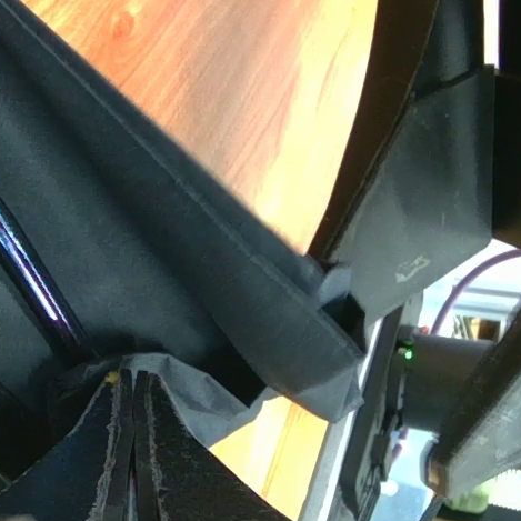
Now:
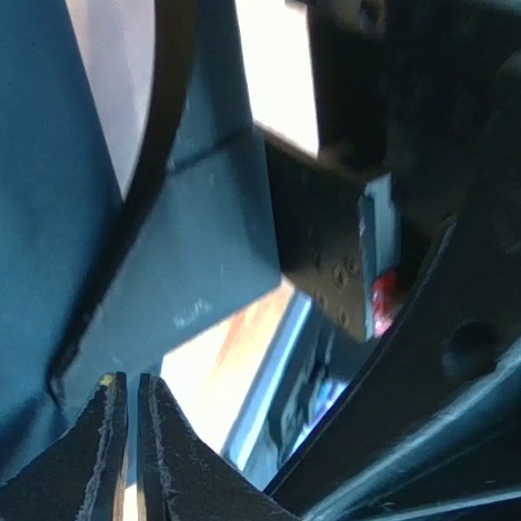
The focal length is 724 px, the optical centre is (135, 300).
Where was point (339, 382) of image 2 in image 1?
[417, 427]
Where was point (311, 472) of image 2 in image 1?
moved
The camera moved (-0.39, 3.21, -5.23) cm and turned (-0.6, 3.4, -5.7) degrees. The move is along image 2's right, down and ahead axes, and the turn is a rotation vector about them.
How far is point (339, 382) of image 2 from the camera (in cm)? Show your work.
Match in image 1: (417, 427)
Lens distortion: small
With the camera's turn undone = (417, 427) rotated by (0.6, -3.4, 5.7) degrees = (355, 441)
Shift in y = 441 − 382 = 59 px
Pixels from centre = 441 − 300 = 141 px
Depth = (focal length × move down − pixels from centre × move ahead) / shift = (724 × 3.21 − 141 × (-5.23)) / 59 = (2324.04 − (-737.43)) / 59 = 3061.47 / 59 = 51.9 cm
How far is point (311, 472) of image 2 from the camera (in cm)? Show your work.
Match in image 1: it moved, so can't triangulate
Estimated depth ≈ 13.0 cm
